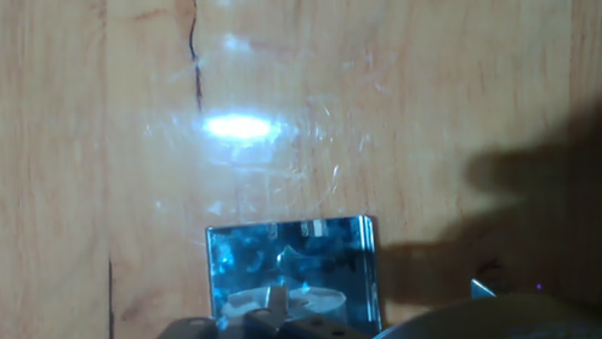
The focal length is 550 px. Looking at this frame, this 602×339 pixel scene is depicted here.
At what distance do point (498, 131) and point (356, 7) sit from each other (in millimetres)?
111

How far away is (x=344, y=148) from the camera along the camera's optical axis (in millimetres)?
331

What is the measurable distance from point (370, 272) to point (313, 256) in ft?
0.12

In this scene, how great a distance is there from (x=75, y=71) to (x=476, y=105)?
0.24m

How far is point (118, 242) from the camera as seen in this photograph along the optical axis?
0.34m

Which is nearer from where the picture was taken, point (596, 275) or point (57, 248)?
point (596, 275)

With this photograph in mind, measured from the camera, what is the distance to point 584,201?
323 mm

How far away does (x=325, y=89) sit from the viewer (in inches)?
13.02

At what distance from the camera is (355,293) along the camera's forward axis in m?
0.33

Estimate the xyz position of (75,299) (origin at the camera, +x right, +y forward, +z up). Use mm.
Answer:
(-142, 344, -82)

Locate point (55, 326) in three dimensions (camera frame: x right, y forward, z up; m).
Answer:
(-0.156, 0.346, -0.099)

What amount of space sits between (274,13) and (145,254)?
0.17 metres

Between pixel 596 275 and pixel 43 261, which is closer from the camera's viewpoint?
pixel 596 275

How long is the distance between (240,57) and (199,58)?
0.03 m

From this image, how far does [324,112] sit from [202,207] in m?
0.10

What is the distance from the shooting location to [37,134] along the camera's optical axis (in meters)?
0.34

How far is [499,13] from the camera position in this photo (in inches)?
12.71

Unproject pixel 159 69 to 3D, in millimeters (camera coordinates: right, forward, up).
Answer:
(-87, 337, 61)

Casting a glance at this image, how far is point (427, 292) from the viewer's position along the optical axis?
1.080ft

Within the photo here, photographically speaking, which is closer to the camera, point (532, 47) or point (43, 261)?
point (532, 47)

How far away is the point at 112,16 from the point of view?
1.109ft
